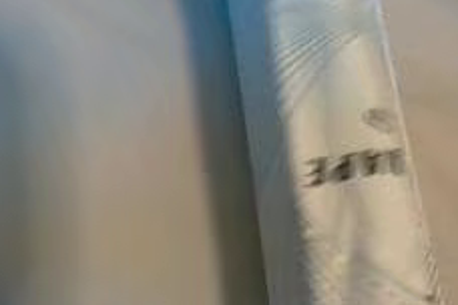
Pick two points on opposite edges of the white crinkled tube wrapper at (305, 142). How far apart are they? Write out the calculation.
True size ≈ 1.9 cm
Edge pixels: (249, 152), (402, 126)
Apparent size = √((402 - 249)² + (152 - 126)²) = 155 px
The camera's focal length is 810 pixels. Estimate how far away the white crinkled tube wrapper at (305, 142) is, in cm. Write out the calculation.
Distance = focal length × true size / apparent size = 810 × 1.9 / 155 = 9.9 cm
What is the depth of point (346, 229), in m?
0.097
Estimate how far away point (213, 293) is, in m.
0.114
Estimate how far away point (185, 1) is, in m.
0.121
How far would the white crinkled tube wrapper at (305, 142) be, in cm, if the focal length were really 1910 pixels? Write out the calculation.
Distance = focal length × true size / apparent size = 1910 × 1.9 / 155 = 23.4 cm
